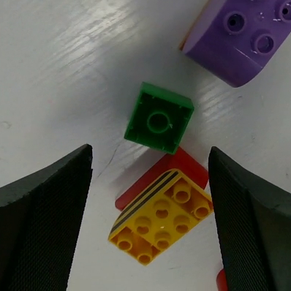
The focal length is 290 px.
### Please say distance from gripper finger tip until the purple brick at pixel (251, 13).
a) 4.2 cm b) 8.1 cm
b) 8.1 cm

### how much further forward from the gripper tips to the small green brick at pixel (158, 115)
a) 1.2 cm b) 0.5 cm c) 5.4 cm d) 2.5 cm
d) 2.5 cm

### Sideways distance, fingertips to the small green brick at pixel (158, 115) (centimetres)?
right by 0.5 cm

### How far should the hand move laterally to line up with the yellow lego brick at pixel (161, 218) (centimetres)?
right by 0.7 cm

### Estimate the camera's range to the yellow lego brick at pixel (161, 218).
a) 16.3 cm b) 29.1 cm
a) 16.3 cm

